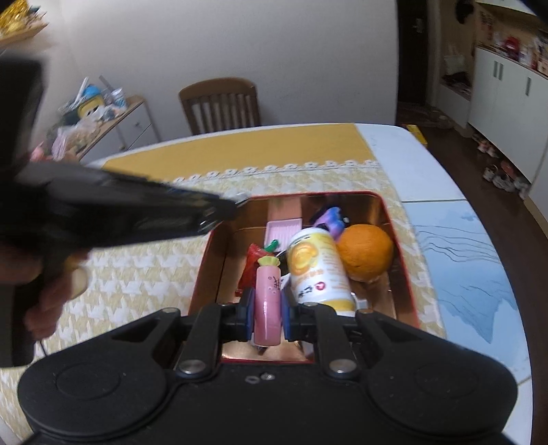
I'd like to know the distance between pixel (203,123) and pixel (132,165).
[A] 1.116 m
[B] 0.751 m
[B] 0.751 m
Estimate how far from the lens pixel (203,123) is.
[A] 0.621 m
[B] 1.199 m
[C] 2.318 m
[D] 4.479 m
[B] 1.199 m
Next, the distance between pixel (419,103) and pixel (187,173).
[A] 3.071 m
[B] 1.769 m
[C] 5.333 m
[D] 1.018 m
[A] 3.071 m
